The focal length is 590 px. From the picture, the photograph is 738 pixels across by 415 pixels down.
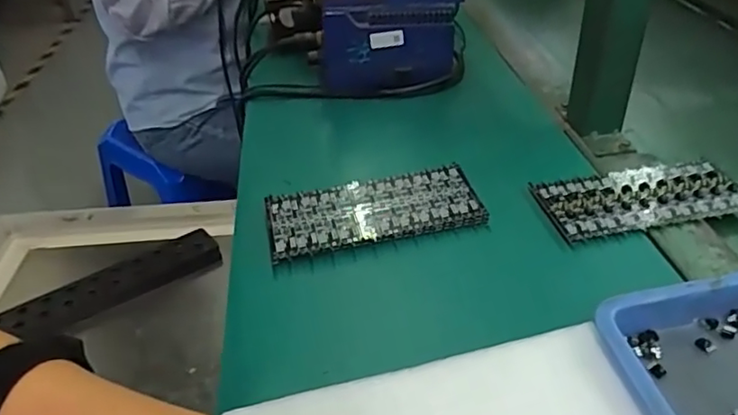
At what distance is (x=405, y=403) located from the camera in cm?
30.6

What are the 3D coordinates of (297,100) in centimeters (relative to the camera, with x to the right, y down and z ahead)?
(-7.9, -11.9, 66.8)

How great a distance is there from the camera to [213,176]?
1097 mm

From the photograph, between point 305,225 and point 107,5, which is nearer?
point 305,225

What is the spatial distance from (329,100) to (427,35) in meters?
0.127

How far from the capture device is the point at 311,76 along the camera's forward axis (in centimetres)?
68.9

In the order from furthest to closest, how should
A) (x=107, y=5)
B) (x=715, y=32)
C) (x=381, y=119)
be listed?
(x=107, y=5), (x=715, y=32), (x=381, y=119)

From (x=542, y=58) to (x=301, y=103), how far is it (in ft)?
1.007

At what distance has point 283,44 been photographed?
0.727 m

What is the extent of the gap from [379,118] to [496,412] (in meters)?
0.389

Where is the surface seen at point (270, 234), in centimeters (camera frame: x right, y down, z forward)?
(-7.4, 2.1, 45.0)

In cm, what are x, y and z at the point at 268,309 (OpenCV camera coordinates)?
(-6.8, 6.9, 39.8)

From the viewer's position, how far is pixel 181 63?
3.413 feet

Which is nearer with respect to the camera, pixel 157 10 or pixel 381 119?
pixel 381 119

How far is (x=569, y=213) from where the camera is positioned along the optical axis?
44.2cm

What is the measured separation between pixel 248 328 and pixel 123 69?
0.815 meters

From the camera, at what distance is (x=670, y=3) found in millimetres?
822

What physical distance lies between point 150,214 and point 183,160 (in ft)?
0.994

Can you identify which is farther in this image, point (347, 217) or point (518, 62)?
point (518, 62)

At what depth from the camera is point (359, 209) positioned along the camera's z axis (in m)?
0.464

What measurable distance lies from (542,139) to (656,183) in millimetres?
119

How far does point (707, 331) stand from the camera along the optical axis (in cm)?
34.0

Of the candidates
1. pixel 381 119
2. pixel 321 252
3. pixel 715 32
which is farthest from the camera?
pixel 715 32
